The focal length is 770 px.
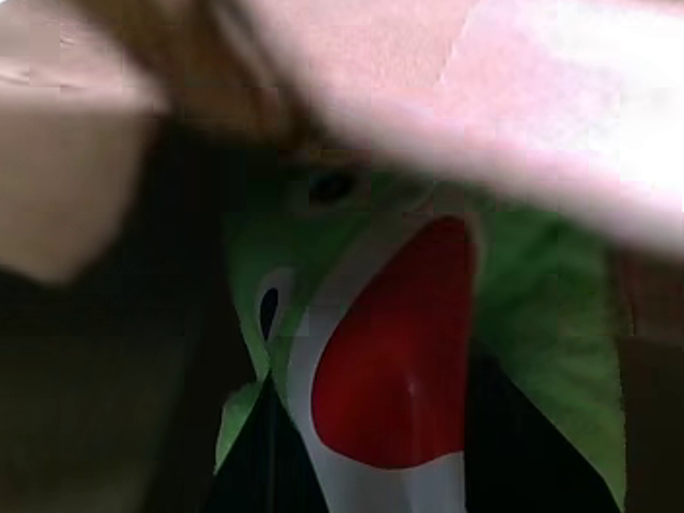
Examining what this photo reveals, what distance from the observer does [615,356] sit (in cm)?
10.1

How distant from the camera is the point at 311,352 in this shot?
0.241 feet

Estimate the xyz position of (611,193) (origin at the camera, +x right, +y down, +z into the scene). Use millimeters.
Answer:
(34, -8, 98)

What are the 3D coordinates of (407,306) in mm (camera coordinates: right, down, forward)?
(6, 5, 73)

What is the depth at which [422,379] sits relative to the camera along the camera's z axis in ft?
0.23

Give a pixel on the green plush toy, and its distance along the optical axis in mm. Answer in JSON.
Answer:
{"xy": [418, 342], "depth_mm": 71}

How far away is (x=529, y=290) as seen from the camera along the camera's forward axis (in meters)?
0.09

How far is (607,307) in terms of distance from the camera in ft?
0.33

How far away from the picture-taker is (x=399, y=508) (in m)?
0.07

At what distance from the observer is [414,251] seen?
0.255 feet

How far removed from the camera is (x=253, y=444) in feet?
0.23
